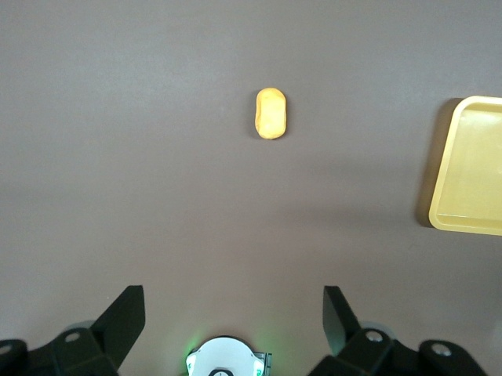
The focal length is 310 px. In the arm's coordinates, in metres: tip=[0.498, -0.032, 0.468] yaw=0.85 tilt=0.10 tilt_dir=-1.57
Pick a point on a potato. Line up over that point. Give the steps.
Potato: at (271, 114)
Going straight down, the gripper lands at: (265, 186)
Error right in the image ≈ 0.016 m
Error up in the image ≈ 0.139 m
Image right, in the arm's axes = (cos(yaw), sin(yaw)) = (cos(0.85), sin(0.85)) = (0.660, 0.751)
Image up, in the arm's axes = (-sin(yaw), cos(yaw)) = (-0.751, 0.660)
Move = error right × image right + error up × image up = 0.016 × (0.660, 0.751) + 0.139 × (-0.751, 0.660) = (-0.094, 0.104) m
Target = tip + move = (0.498, -0.032) + (-0.094, 0.104) = (0.404, 0.072) m
Length of the move = √((-0.094)² + 0.104²) = 0.140 m
Lined up before the move (within 0.02 m)? 0.140 ≥ 0.02, so no
